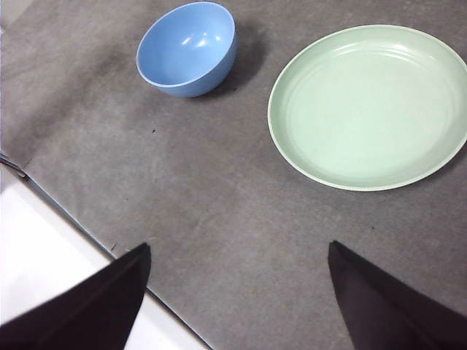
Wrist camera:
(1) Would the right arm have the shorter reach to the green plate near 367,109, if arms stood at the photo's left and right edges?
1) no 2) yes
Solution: 2
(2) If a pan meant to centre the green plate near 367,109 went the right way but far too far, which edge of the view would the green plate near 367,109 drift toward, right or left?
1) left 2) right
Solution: 1
